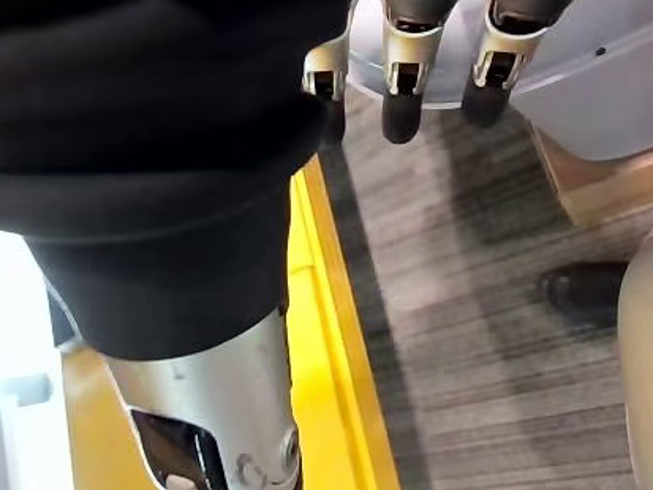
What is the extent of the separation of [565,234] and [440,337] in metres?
0.194

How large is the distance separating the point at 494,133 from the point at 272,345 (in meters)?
0.595

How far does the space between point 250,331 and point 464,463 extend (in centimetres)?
60.9

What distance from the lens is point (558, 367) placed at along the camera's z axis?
54.3 centimetres

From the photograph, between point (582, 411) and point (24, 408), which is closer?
point (582, 411)

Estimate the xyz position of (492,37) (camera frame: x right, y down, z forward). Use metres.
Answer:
(0.043, -0.053, 0.123)

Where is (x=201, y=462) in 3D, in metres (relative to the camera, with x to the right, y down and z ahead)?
(-0.018, 0.031, 0.069)

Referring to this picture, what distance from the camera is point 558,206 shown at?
1.826ft

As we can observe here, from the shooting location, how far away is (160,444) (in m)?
0.069

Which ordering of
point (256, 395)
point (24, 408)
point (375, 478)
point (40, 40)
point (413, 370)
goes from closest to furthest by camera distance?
point (40, 40)
point (256, 395)
point (375, 478)
point (413, 370)
point (24, 408)

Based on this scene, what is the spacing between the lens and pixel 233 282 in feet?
0.198

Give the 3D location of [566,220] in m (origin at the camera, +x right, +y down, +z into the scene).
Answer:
(0.275, -0.028, 0.551)

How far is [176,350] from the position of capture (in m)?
0.063

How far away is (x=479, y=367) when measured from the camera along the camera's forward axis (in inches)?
23.13

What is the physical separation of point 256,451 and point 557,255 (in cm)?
55.3

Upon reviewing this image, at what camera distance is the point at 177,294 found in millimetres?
58

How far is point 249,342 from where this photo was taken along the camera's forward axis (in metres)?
0.068

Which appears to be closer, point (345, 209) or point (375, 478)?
point (375, 478)

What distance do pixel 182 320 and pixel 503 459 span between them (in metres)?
0.605

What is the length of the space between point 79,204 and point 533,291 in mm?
583

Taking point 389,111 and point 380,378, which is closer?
point 389,111

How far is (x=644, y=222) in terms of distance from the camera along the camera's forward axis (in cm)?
51.0

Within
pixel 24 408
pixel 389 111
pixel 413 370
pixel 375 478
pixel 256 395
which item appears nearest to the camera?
pixel 256 395
